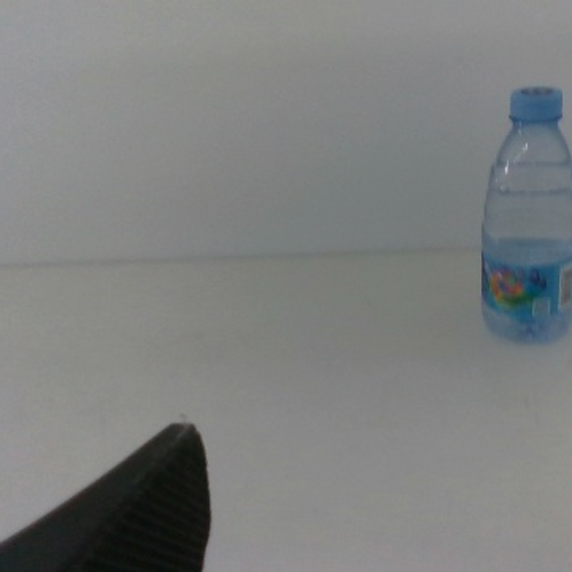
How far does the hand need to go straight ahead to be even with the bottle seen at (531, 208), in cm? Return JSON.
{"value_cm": 35.2}
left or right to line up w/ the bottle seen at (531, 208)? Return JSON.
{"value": "right"}
